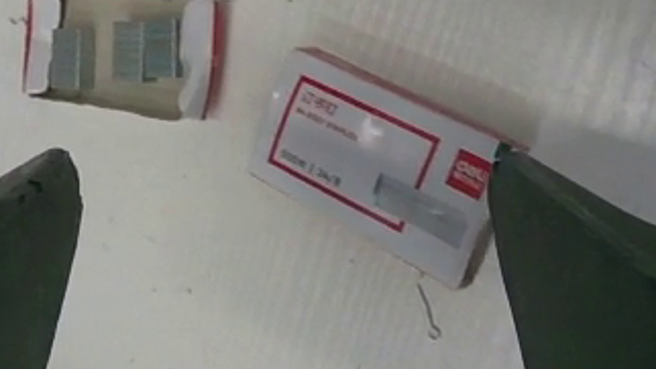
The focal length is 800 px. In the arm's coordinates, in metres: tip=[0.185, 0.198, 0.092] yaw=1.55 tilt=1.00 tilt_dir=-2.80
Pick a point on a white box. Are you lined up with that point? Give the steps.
White box: pixel (355, 147)
Spot straight below the gripper: (403, 147)
Offset right in the image: about -0.013 m
Offset up in the image: about -0.001 m
Image right, in the arm's axes = (cos(yaw), sin(yaw)) = (cos(1.55), sin(1.55)) = (0.021, 1.000)
Image up, in the arm's axes = (-sin(yaw), cos(yaw)) = (-1.000, 0.021)
Move = offset right * image right + offset up * image up = -0.013 * (0.021, 1.000) + (-0.001) * (-1.000, 0.021) = (0.001, -0.013) m
Target = tip + move = (0.185, 0.198) + (0.001, -0.013) = (0.186, 0.185) m
Distance to move = sqrt(0.001^2 + (-0.013)^2) = 0.013 m
Lined up (within 0.02 m)? 0.013 < 0.02, so yes
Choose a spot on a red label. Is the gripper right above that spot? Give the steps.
Red label: pixel (467, 178)
Spot straight below the gripper: (403, 147)
Offset right in the image: about 0.016 m
Offset up in the image: about -0.008 m
Image right, in the arm's axes = (cos(yaw), sin(yaw)) = (cos(1.55), sin(1.55)) = (0.021, 1.000)
Image up, in the arm's axes = (-sin(yaw), cos(yaw)) = (-1.000, 0.021)
Move = offset right * image right + offset up * image up = 0.016 * (0.021, 1.000) + (-0.008) * (-1.000, 0.021) = (0.008, 0.016) m
Target = tip + move = (0.185, 0.198) + (0.008, 0.016) = (0.193, 0.214) m
Distance to move = sqrt(0.008^2 + 0.016^2) = 0.018 m
Lined up (within 0.02 m)? 0.018 < 0.02, so yes
